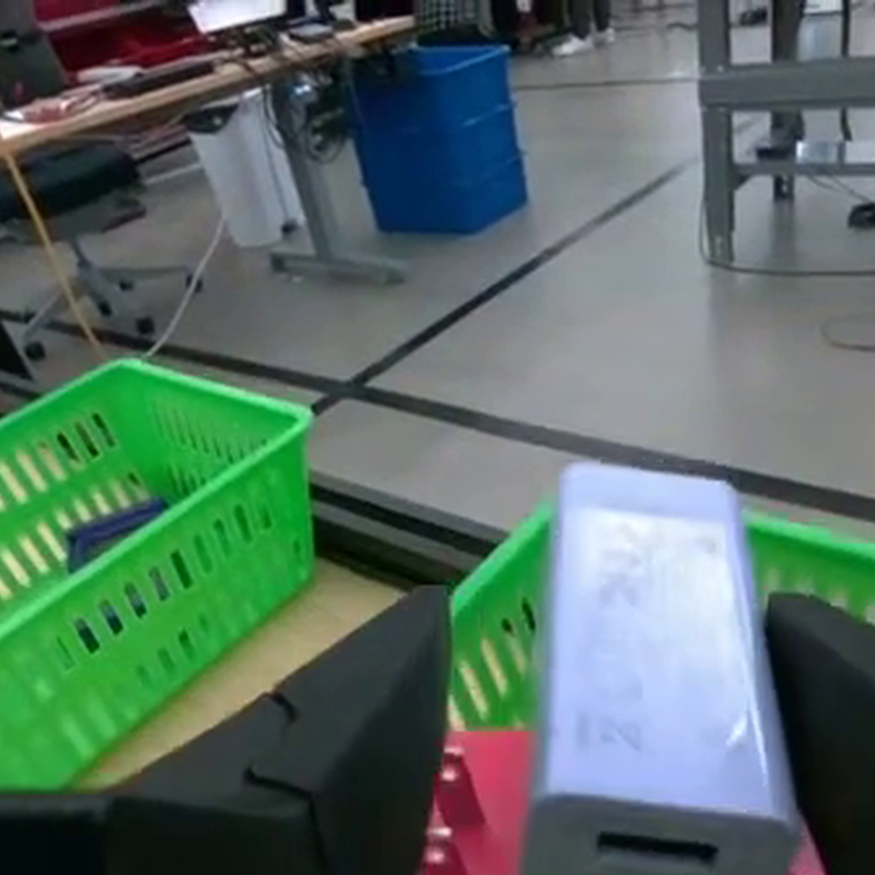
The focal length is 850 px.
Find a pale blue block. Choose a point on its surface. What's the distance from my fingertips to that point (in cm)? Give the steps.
Where the fingertips would meet: pixel (603, 620), depth ≈ 10.9 cm
Pale blue block: pixel (649, 664), depth ≈ 8.6 cm
Forward = object depth - fingertip depth = 8.6 - 10.9 = -2.3 cm
Right of the fingertips ≈ 0.3 cm
Down from the fingertips ≈ 0.1 cm
Total distance = √(forward² + right² + down²) = √((-2.3)² + 0.3² + 0.1²) = 2.3 cm
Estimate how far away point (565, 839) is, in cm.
7.7
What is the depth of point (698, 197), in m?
3.066
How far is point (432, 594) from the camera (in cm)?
10.1
